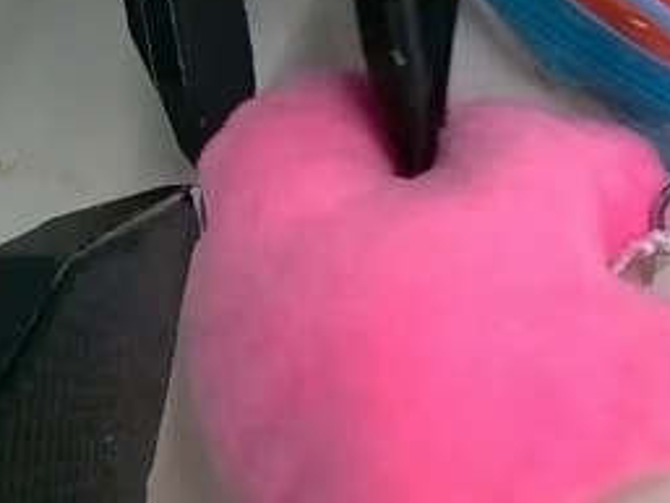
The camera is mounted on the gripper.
- How far from the camera would you say the surface at column 303, row 136 is (centimeters)? Tell me briefly.
- Looks like 18.4 cm.
- need distance the surface at column 136, row 136 to the surface at column 168, row 220
Use centimeters. Answer in a sentence.
- I get 14.6 cm.
- depth of the surface at column 340, row 311
Use centimeters. Answer in a sentence.
- It's 15.9 cm away.
- How far is it from the surface at column 303, row 136 over to the surface at column 494, row 488 (centimeters)? Answer in a sentence.
- They're about 6.8 cm apart.
- Give me the range from the camera to the surface at column 494, row 488. Use centimeters. Answer in a sentence.
- That's 16.4 cm.
- Quick one: depth of the surface at column 136, row 136 (centimeters)? Answer in a sentence.
- It's roughly 23.8 cm from the lens.
